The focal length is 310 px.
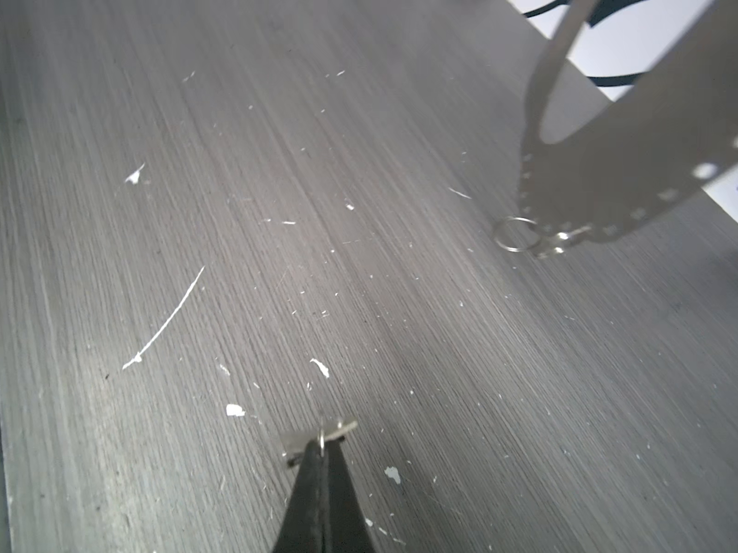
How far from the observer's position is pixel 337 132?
0.304m

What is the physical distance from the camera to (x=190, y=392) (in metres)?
0.175

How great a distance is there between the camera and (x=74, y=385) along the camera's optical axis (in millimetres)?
158

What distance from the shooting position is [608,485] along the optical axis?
236mm

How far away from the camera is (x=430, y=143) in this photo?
33.4 centimetres

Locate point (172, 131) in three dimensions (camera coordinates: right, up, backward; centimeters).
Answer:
(-17.1, 11.8, -24.9)

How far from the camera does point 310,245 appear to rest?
24.3 centimetres

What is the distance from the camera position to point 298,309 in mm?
218

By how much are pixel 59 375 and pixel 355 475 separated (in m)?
0.184

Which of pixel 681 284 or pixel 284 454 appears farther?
pixel 681 284

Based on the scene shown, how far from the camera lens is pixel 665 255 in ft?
1.190

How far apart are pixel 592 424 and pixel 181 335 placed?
299 millimetres

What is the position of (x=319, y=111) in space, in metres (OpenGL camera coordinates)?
(-0.051, 0.155, -0.309)

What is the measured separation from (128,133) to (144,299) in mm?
145

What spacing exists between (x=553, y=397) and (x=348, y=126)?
0.923 ft

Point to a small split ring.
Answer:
(517,234)

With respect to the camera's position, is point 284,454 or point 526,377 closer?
point 284,454

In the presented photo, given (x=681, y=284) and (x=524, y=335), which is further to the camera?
(x=681, y=284)

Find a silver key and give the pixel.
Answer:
(327,433)
